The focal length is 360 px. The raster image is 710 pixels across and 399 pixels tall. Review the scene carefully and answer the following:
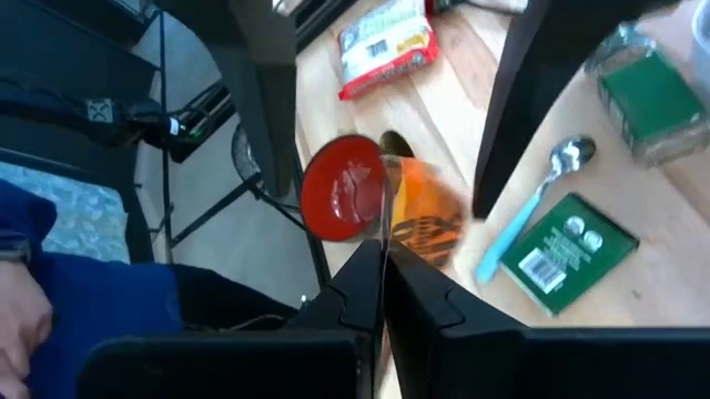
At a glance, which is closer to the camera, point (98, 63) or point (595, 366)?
point (595, 366)

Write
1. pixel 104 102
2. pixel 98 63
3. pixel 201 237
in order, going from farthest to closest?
pixel 98 63, pixel 201 237, pixel 104 102

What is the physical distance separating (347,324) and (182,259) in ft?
7.714

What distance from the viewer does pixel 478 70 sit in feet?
1.263

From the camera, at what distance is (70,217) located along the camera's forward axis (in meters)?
2.055

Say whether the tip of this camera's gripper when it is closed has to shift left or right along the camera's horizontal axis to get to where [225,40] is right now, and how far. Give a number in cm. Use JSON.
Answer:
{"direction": "left", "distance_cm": 5.0}

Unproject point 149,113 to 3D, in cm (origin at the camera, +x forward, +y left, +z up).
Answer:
(62.0, 35.3, 14.4)

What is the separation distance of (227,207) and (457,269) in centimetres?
184.3

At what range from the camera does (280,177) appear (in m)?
0.137

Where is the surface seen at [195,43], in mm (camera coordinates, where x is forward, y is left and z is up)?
(2755, 1211, 1180)

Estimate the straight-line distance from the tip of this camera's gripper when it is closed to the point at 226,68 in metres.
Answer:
0.080

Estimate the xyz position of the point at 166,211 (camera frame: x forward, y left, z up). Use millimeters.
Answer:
(2415, 1253, -96)

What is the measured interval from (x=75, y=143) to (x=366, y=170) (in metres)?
2.998

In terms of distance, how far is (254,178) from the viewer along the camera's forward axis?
1.315m

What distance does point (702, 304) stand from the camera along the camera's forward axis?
0.790ft

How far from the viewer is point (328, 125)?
1.626 ft

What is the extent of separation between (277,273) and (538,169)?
4.794 ft

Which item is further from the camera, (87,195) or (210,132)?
(87,195)

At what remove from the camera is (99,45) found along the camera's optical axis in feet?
9.194

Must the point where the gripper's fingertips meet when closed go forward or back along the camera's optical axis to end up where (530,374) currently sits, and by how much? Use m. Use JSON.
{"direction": "back", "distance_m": 0.072}

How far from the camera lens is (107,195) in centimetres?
237.1

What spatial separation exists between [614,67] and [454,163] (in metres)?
0.153

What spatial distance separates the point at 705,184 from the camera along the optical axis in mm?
256

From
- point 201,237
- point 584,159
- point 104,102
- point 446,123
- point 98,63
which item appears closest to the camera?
point 584,159

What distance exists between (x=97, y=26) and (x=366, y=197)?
3.688m

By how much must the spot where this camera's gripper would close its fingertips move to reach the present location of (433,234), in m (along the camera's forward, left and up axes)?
(0.028, -0.020, 0.004)
